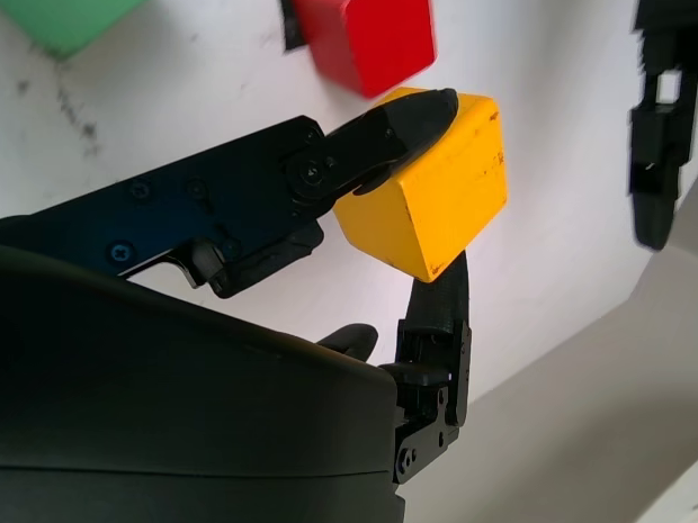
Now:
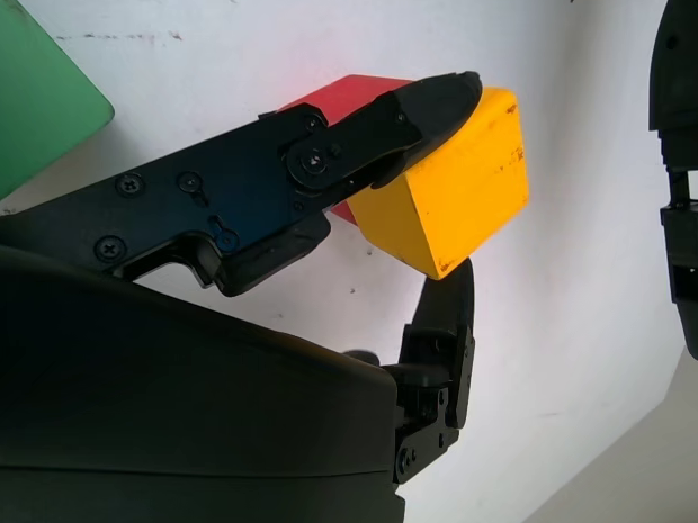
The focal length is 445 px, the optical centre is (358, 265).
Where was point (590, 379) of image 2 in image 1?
[560, 276]
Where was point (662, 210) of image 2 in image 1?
[632, 111]
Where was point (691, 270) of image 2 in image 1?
[648, 167]
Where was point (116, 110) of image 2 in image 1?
out of view
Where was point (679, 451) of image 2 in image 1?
[631, 348]
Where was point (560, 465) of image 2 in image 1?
[524, 350]
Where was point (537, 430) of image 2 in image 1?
[507, 316]
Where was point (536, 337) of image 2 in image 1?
[514, 231]
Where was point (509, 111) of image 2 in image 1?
moved
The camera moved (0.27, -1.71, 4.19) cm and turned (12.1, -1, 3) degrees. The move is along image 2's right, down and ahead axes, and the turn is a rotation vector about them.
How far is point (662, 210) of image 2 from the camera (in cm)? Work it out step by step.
In image 1: (632, 111)
Lens distortion: small
With the camera's turn undone = (632, 111) rotated by (-12.1, 1, -3) degrees = (623, 196)
Shift in x = 623 − 662 = -39 px
Pixels from centre = 623 − 358 = 265 px
Depth = (focal length × move right − pixels from centre × move ahead) ÷ shift = (445 × 0.27 − 265 × 4.19) ÷ (-39) = (120.15 − 1110.35) ÷ (-39) = -990.2 ÷ (-39) = 25.4 cm
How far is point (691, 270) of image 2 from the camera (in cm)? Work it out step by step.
In image 1: (648, 167)
Lens distortion: small
With the camera's turn undone = (648, 167) rotated by (-12.1, 1, -3) degrees = (648, 247)
Shift in x = 648 − 691 = -43 px
Pixels from centre = 648 − 358 = 290 px
Depth = (focal length × move right − pixels from centre × move ahead) ÷ shift = (445 × 0.27 − 290 × 4.19) ÷ (-43) = (120.15 − 1215.1) ÷ (-43) = -1094.95 ÷ (-43) = 25.5 cm
